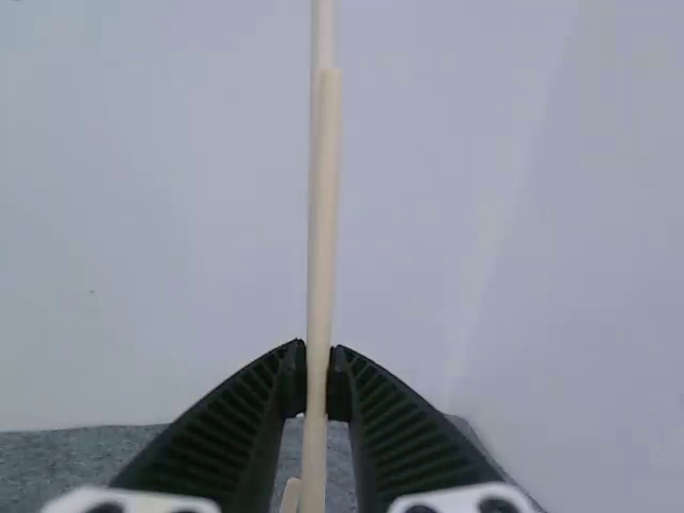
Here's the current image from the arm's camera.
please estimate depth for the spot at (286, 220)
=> 44.0 cm
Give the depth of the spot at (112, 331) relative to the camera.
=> 41.1 cm
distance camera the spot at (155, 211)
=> 39.1 cm
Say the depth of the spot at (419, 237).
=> 51.2 cm
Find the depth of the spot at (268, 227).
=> 43.4 cm
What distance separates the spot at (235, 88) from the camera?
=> 38.3 cm
